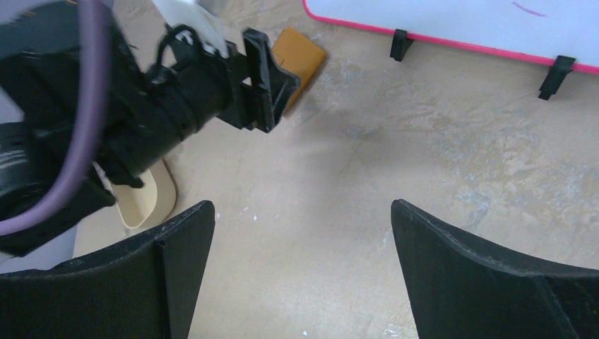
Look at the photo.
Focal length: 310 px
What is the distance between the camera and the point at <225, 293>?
Roughly 45 cm.
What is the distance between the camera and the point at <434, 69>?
Roughly 35 cm.
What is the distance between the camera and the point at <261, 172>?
Roughly 44 cm.
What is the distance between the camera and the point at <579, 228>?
Roughly 27 cm.
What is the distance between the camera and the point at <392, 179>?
Roughly 36 cm.
